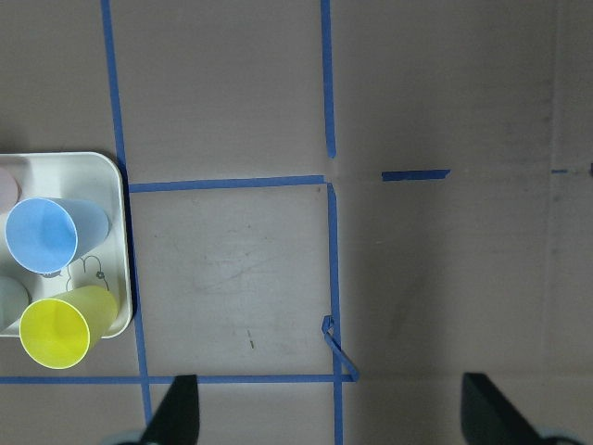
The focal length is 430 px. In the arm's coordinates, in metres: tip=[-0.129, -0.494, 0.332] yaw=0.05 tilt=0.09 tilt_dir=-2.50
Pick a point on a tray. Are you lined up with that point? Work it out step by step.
Tray: pixel (83, 175)
Where the gripper would land: (331, 229)
Gap right in the picture ≈ -0.286 m
Gap up in the picture ≈ 0.062 m
Picture right, in the arm's axes = (cos(yaw), sin(yaw)) = (cos(0.05), sin(0.05)) = (0.999, 0.050)
Picture up, in the arm's axes = (-sin(yaw), cos(yaw)) = (-0.050, 0.999)
Move = gap right × picture right + gap up × picture up = -0.286 × (0.999, 0.050) + 0.062 × (-0.050, 0.999) = (-0.289, 0.048) m
Goal = tip + move = (-0.129, -0.494) + (-0.289, 0.048) = (-0.418, -0.446) m
Length of the move = √((-0.289)² + 0.048²) = 0.293 m
Lined up (within 0.02 m)? 0.293 ≥ 0.02, so no
